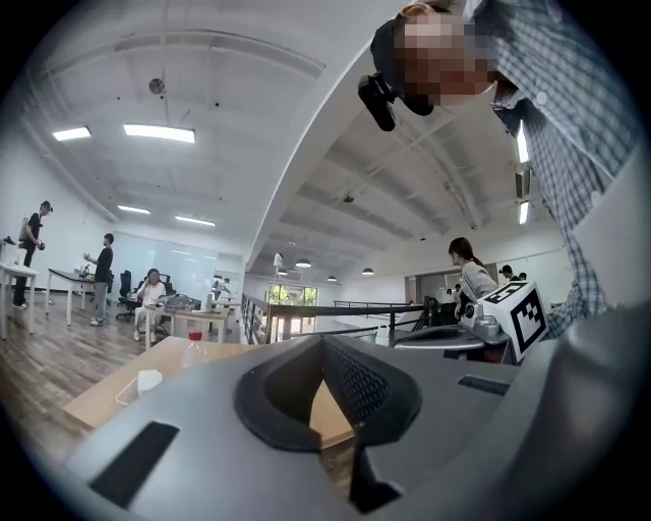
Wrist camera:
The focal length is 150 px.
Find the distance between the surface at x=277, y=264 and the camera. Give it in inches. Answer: 49.1 in.
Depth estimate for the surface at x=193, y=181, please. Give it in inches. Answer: 118.2 in.
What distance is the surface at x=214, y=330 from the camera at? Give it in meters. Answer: 3.330 m.
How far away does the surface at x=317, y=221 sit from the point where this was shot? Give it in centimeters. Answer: 484.6 cm.
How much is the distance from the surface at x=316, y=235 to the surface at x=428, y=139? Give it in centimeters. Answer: 432.5 cm.
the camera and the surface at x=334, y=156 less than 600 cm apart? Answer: Yes.
